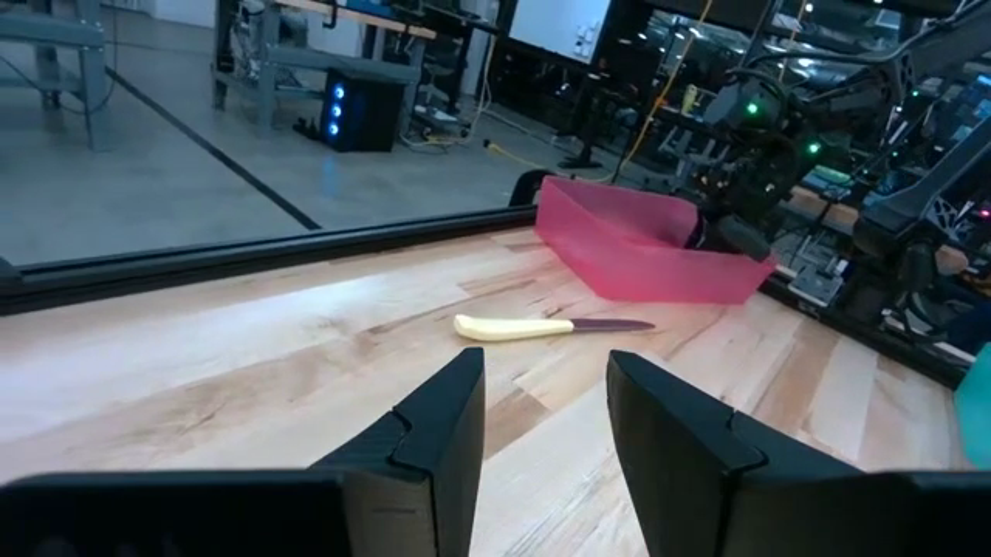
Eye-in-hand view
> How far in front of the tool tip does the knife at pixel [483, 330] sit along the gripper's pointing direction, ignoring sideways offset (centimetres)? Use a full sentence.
The knife at pixel [483, 330] lies ahead of the gripper tips, along the gripper axis, by 24.8 cm.
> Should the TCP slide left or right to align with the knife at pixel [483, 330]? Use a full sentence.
The knife at pixel [483, 330] is positioned to the gripper's left.
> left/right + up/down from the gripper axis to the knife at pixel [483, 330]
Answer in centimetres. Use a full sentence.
To line the gripper up with the knife at pixel [483, 330] in its own frame, it should move 2.4 cm to the left and 10.7 cm down.
